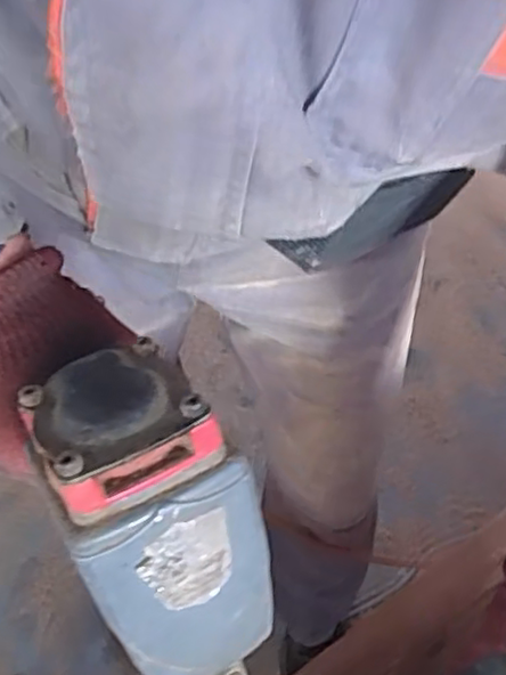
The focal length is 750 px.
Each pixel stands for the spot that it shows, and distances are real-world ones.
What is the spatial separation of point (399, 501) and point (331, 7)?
1.162 metres

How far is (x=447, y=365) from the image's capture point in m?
1.498

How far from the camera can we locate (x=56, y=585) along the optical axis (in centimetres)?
120.1

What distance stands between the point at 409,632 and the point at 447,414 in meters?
0.811

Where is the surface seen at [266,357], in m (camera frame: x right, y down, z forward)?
(0.012, 0.022, 0.718)

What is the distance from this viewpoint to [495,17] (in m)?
0.256

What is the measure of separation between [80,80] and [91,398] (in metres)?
0.107

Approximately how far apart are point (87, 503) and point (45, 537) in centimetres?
107.2

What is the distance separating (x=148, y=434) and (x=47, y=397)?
51 mm

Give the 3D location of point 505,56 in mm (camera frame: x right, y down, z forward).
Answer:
(87, -95, 274)

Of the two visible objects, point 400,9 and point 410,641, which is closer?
point 400,9

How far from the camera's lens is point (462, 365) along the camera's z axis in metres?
1.504

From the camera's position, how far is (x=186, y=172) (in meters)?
0.298

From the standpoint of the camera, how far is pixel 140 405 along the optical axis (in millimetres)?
266

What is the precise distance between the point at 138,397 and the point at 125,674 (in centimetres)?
96.0

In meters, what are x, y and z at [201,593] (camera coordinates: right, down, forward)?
(-0.021, 0.103, 0.287)

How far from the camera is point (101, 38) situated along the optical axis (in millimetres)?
238

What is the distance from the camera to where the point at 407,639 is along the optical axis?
65.9cm

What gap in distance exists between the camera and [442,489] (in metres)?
1.330
